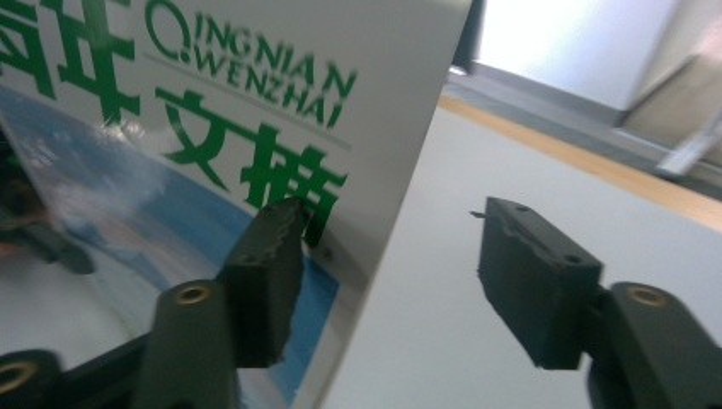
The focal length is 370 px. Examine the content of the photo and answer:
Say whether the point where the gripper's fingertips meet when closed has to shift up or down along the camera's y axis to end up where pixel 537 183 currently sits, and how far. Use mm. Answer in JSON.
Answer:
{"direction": "up", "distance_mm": 27}

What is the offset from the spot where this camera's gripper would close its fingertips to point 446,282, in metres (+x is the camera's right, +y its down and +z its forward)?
(0.057, 0.053, 0.169)

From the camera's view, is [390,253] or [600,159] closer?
[390,253]

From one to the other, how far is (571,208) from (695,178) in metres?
1.41

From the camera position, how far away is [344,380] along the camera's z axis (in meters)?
0.23

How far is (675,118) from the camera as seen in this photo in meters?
1.57

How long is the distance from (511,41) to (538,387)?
5.985ft

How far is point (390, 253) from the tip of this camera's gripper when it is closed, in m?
0.20

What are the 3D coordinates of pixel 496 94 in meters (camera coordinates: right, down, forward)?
(0.667, -0.535, 1.810)

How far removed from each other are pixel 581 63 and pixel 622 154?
414 mm

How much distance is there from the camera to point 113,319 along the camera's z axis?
0.27m

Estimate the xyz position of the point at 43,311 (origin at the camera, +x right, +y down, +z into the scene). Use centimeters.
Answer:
(-24.2, 8.2, 28.0)

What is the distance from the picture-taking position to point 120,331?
264 millimetres

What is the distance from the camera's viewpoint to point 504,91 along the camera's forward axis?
5.952 ft

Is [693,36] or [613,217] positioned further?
[693,36]

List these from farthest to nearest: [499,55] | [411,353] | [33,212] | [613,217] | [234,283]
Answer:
1. [499,55]
2. [613,217]
3. [33,212]
4. [411,353]
5. [234,283]

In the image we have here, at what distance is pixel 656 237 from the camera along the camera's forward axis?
304 millimetres

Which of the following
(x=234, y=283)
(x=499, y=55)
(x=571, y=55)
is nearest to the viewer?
(x=234, y=283)

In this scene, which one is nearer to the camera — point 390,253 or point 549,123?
point 390,253

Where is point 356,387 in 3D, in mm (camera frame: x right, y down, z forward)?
(-2, 114, 229)

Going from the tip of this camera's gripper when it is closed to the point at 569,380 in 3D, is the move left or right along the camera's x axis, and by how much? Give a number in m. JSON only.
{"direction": "right", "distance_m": 0.120}

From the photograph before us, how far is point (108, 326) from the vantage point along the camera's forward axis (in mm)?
268

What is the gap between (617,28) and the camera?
137.8 cm

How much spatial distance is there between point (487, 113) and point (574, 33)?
1359 mm

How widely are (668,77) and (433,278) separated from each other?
2.06 metres

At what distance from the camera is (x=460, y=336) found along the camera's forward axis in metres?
0.25

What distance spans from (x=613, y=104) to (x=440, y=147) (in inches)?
59.13
